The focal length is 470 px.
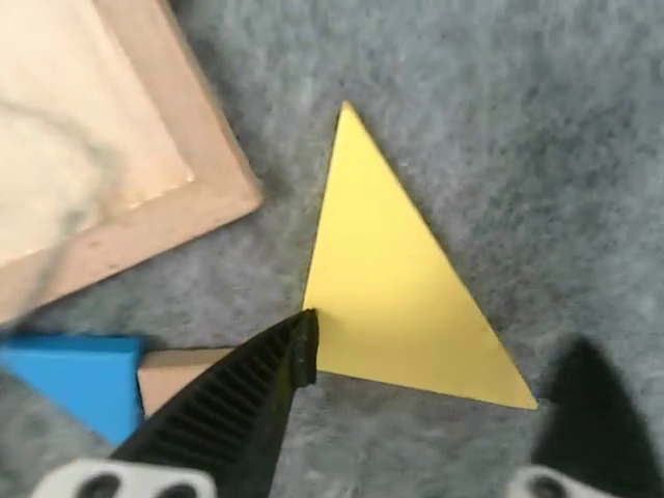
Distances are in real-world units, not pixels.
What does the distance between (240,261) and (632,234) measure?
10.0 centimetres

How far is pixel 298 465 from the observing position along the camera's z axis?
13.8cm

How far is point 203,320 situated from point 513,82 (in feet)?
0.30

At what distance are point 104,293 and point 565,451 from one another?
101 millimetres

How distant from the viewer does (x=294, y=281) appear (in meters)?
0.11

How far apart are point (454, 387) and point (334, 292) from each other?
0.155ft

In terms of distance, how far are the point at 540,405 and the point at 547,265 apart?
0.154 feet

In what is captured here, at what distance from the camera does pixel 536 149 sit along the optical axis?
109mm

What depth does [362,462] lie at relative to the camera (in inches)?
5.53

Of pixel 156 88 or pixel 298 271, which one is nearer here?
pixel 156 88

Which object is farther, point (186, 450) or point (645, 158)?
point (645, 158)

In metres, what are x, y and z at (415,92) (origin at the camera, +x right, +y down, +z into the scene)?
(0.016, -0.033, 0.100)

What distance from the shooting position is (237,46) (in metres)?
0.09

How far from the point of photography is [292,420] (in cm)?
13.1

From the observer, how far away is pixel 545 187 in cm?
11.3

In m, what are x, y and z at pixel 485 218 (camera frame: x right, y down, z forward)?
(0.035, -0.008, 0.114)

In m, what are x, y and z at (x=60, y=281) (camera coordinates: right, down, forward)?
(-0.059, 0.007, 0.098)

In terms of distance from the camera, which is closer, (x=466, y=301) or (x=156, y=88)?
(x=156, y=88)

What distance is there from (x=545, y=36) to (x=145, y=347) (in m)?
0.12

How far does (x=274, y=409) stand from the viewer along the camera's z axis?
0.10 meters

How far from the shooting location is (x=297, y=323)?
115mm
